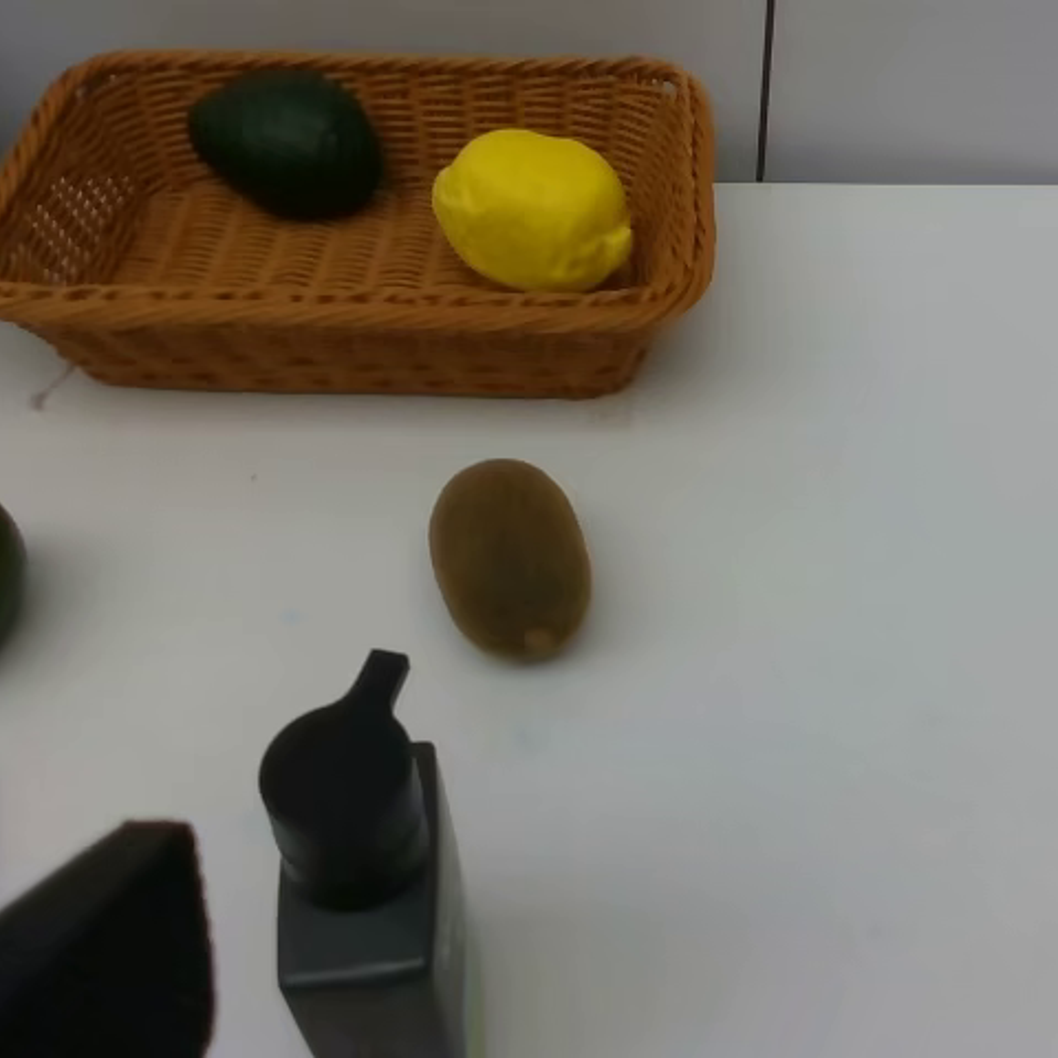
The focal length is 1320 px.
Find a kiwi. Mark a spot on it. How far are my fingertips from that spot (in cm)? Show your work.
Where the fingertips would meet: at (711, 879), depth ≈ 12.0 cm
Kiwi: at (508, 558), depth ≈ 44.5 cm
Ahead = object depth − fingertip depth = 44.5 − 12.0 = 32.5 cm
Right of the fingertips ≈ -5.6 cm
Down from the fingertips ≈ -2.4 cm
Distance = √(ahead² + right² + down²) = √(32.5² + (-5.6)² + (-2.4)²) = 33.1 cm
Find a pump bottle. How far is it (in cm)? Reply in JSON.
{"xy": [362, 884], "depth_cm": 27.5}
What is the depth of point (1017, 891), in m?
0.403
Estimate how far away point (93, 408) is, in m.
0.564
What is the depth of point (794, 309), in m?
0.609
